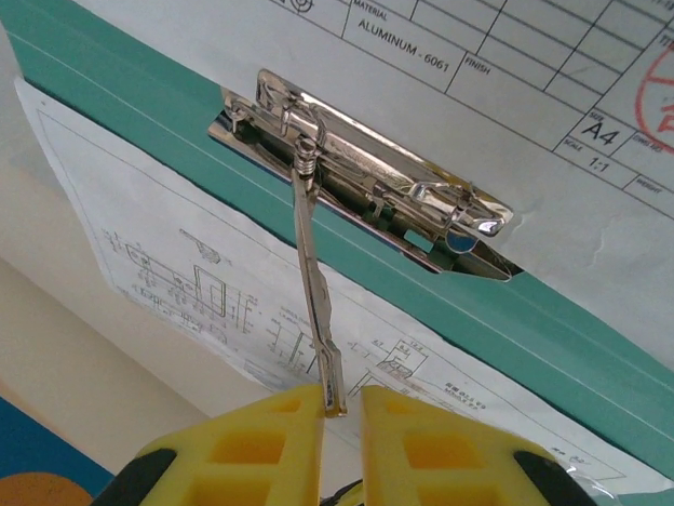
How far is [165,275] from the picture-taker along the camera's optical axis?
0.26 meters

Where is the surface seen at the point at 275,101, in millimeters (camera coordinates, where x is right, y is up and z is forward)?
(-16, 40, 112)

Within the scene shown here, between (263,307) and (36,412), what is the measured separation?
1.751 feet

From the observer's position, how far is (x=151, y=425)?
2.035 feet

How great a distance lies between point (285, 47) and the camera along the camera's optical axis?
99 mm

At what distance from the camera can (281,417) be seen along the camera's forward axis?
0.07 m

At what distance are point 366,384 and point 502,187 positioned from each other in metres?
0.15

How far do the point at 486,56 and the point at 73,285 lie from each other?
0.49 m

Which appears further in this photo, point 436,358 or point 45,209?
point 45,209

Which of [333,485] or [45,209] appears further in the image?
[333,485]

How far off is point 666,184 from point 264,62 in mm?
91

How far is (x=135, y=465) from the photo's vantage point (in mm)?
61

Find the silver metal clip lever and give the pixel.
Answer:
(312, 274)

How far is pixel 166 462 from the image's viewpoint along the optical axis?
0.06 m

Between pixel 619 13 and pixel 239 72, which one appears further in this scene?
pixel 239 72

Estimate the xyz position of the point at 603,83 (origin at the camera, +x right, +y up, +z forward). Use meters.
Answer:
(0.045, 0.029, 0.072)

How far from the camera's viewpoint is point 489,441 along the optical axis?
0.219ft

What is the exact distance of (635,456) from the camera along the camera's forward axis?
5.72 inches
